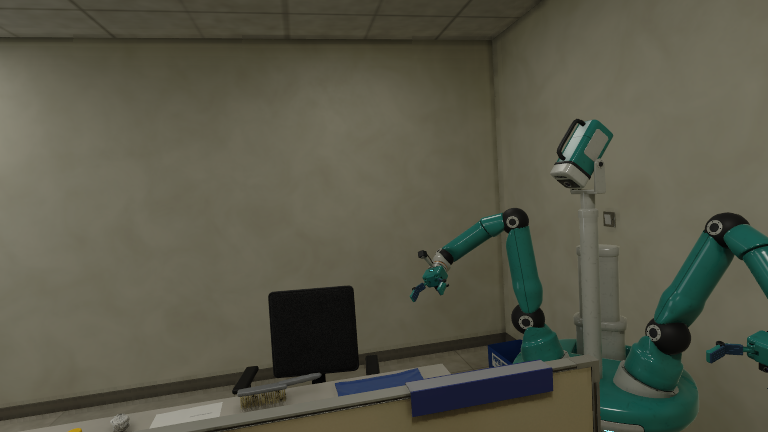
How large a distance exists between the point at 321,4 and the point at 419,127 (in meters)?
1.219

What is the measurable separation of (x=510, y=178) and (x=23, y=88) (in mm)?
3615

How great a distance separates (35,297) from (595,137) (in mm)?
3620

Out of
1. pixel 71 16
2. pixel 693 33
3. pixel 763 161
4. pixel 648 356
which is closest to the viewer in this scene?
pixel 648 356

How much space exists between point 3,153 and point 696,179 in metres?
4.129

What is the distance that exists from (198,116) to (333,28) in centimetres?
119.8

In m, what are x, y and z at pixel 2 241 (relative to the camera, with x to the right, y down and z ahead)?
(-2.650, 0.177, 2.837)

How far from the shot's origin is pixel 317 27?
2.970 m

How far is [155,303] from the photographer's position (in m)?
3.060

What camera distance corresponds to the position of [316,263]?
10.789 ft

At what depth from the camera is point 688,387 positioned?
4.003 feet

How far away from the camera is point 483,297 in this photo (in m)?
3.605

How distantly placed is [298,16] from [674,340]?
2730mm

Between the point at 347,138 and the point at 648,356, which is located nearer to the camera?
the point at 648,356

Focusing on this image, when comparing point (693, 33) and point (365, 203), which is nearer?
point (693, 33)

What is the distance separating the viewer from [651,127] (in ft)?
6.573

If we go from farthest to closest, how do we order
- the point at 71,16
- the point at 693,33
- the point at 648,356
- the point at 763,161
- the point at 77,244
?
the point at 77,244 → the point at 71,16 → the point at 693,33 → the point at 763,161 → the point at 648,356

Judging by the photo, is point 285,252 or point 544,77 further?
point 285,252

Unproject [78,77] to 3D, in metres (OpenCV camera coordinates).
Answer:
(-2.152, -0.975, 2.875)

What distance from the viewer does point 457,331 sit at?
3572mm

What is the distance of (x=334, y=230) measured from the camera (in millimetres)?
3303

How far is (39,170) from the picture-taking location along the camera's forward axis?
2858 mm

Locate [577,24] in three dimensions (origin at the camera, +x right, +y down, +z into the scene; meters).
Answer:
(1.162, -1.150, 2.452)
